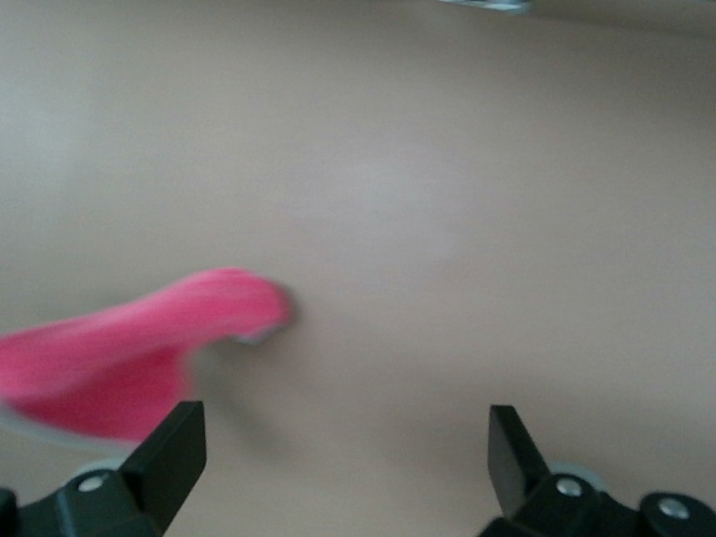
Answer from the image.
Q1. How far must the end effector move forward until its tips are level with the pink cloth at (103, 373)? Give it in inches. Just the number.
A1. 9.3

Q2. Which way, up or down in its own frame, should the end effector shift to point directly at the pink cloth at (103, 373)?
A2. down

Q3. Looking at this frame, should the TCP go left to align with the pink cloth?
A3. Yes

